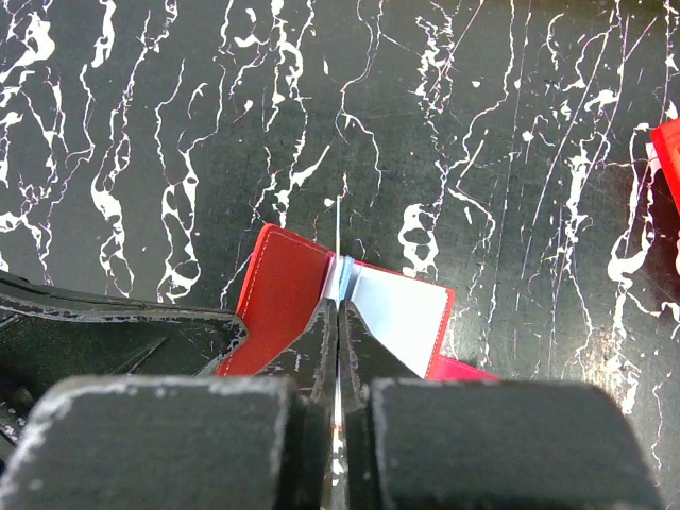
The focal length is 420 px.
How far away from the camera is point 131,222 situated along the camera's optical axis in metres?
0.288

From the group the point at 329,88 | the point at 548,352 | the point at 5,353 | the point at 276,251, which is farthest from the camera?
the point at 329,88

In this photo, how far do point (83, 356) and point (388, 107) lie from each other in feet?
0.746

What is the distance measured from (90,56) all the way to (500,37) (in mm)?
294

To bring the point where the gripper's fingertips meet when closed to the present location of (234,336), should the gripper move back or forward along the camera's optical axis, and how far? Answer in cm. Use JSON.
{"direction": "forward", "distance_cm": 3.2}

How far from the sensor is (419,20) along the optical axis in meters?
0.284

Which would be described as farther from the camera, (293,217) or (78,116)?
(78,116)

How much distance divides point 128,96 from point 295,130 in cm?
12.8

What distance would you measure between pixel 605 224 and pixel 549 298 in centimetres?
5.8

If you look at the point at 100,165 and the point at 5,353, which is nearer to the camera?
the point at 5,353

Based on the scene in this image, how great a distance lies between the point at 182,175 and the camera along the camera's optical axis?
288mm

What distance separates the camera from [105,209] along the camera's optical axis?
29.1 cm

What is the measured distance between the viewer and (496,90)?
274 mm

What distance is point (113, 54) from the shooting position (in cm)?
30.3

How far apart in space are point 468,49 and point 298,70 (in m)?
0.117

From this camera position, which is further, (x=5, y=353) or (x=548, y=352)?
(x=548, y=352)

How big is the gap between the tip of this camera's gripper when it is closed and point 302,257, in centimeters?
6.9

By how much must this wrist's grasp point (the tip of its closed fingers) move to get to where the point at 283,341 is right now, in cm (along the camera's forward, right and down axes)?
(6.2, -2.9, 2.2)

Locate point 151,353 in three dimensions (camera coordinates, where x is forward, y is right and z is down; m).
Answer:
(0.157, -0.073, 0.036)

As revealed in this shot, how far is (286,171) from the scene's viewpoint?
0.282m

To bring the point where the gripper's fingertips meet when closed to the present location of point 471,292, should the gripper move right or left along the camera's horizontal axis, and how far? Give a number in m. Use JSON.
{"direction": "right", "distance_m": 0.082}

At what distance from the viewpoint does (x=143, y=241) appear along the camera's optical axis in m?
0.286

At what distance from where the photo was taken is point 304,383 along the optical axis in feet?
0.255

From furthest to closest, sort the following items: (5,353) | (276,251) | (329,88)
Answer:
1. (329,88)
2. (276,251)
3. (5,353)

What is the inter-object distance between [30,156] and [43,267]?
0.083 metres

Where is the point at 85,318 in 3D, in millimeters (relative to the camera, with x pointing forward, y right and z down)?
(135, -85, 19)

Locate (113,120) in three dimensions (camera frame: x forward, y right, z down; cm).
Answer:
(29.7, -16.7, -10.0)
